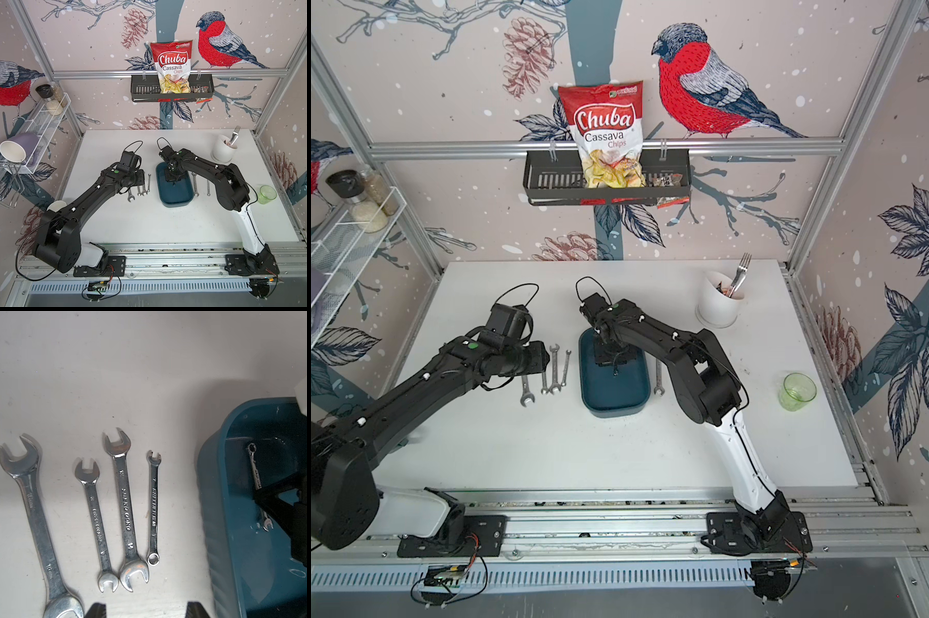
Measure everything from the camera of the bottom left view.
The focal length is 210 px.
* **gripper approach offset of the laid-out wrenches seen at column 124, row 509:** 4.8 inches
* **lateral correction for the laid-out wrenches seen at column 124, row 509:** Left
